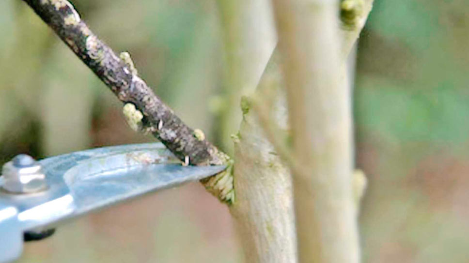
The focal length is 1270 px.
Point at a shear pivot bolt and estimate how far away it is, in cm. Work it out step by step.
Pixel: (23, 176)
Opposite edges: (3, 172), (46, 181)
Size in pixels = √((46 − 3)² + (181 − 172)²) = 44 px
Physical size ≈ 1.2 cm
Depth = focal length × physical size / size in pixels = 1270 × 1.2 / 44 = 34.6 cm
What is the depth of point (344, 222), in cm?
29.1
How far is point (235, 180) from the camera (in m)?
0.401
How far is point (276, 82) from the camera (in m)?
0.361
